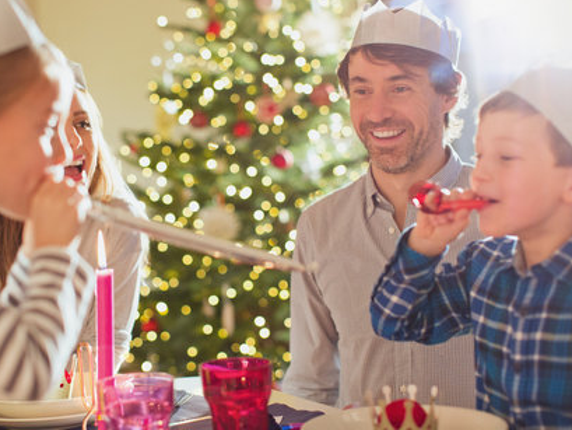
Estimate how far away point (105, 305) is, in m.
0.98
